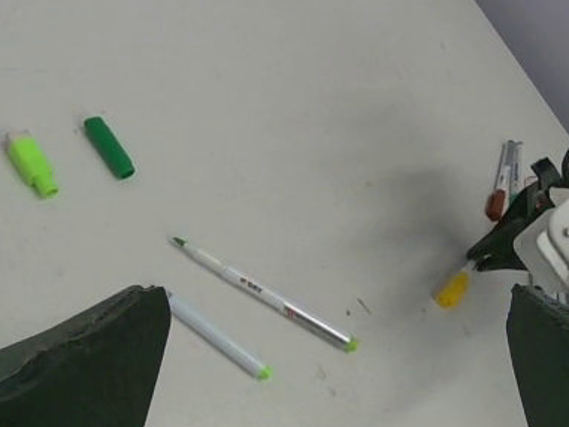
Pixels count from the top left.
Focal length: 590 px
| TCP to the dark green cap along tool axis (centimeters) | 18.8 |
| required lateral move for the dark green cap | left |
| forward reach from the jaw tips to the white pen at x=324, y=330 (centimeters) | 10.9 |
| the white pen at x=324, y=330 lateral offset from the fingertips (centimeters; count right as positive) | -0.7 |
